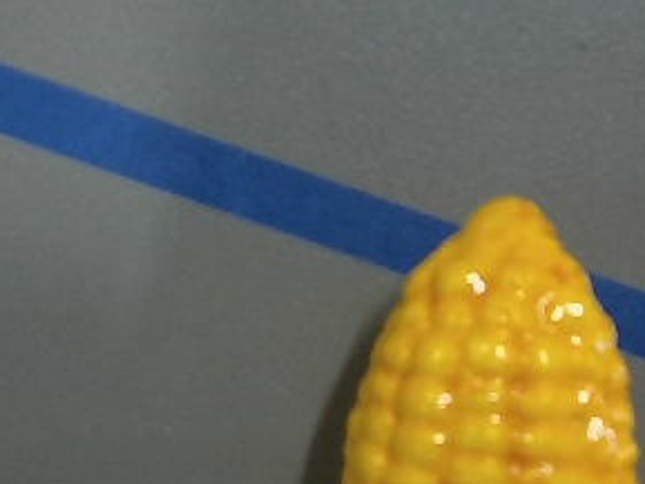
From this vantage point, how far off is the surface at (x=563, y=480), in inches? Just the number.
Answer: 4.9
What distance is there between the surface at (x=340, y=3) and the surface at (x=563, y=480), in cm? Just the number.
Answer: 7.3
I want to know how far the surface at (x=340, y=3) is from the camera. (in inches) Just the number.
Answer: 5.9
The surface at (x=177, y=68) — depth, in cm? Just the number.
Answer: 15.0
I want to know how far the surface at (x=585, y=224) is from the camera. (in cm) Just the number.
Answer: 15.3
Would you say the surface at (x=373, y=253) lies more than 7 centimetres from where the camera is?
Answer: yes
